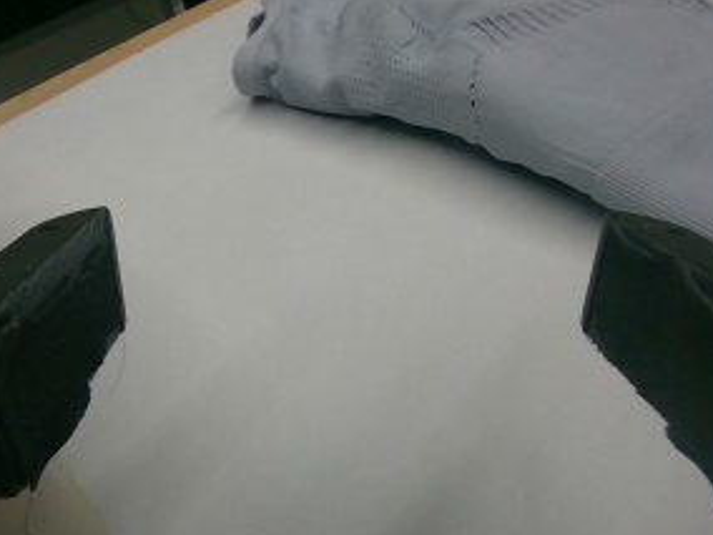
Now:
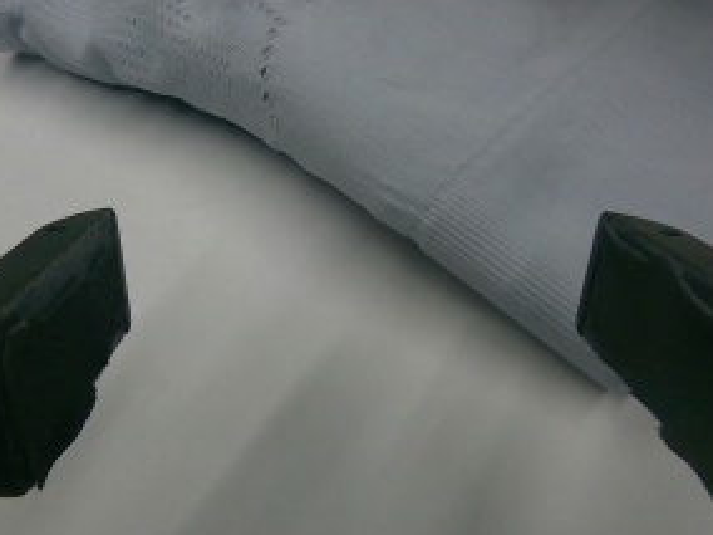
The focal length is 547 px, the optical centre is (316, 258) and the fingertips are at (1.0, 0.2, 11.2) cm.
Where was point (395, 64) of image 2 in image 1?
[566, 79]
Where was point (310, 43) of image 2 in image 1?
[505, 67]
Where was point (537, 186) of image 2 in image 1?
[681, 153]
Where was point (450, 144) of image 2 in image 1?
[614, 125]
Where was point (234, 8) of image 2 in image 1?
[445, 50]
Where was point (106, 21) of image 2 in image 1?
[345, 64]
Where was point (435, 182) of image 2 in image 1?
[605, 148]
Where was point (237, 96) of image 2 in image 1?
[449, 106]
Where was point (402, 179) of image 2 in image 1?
[581, 147]
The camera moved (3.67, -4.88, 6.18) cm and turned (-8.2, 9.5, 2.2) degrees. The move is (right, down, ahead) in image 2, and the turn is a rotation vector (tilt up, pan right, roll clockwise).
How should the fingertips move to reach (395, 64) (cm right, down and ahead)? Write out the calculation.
Match in image 1: (566, 79)
Lens distortion: small
With the camera's turn undone = (566, 79) rotated by (8.2, -9.5, -2.2) degrees = (466, -7)
Shift in x = 466 - 395 = 71 px
Pixels from centre = 466 - 316 = 150 px
Depth = (focal length * move right - pixels from centre * move ahead) / shift = (547 * 3.67 - 150 * 6.18) / 71 = (2007.49 - 927) / 71 = 1080.49 / 71 = 15.2 cm
Right of the camera = (x - centre x) * depth / focal length = (395 - 316) * 15.2 / 547 = 2.2 cm
Down from the camera = (y - centre y) * depth / focal length = (64 - 258) * 15.2 / 547 = -5.4 cm
Offset = (right, down, depth) - fingertips = (2.2, -5.4, 15.2) - (1.0, 0.2, 11.2) = (1.2, -5.6, 4.0) cm
If I closed now, would that point be between the fingertips? no
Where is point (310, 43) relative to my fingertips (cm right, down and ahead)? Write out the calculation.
Match in image 1: (505, 67)
Lens distortion: small
With the camera's turn undone = (505, 67) rotated by (8.2, -9.5, -2.2) degrees = (408, -21)
Shift in x = 408 - 310 = 98 px
Pixels from centre = 408 - 316 = 92 px
Depth = (focal length * move right - pixels from centre * move ahead) / shift = (547 * 3.67 - 92 * 6.18) / 98 = (2007.49 - 568.56) / 98 = 1438.93 / 98 = 14.7 cm
Right of the camera = (x - centre x) * depth / focal length = (310 - 316) * 14.7 / 547 = -0.2 cm
Down from the camera = (y - centre y) * depth / focal length = (43 - 258) * 14.7 / 547 = -5.8 cm
Offset = (right, down, depth) - fingertips = (-0.2, -5.8, 14.7) - (1.0, 0.2, 11.2) = (-1.2, -6.0, 3.5) cm
If I closed now, would that point be between the fingertips? no
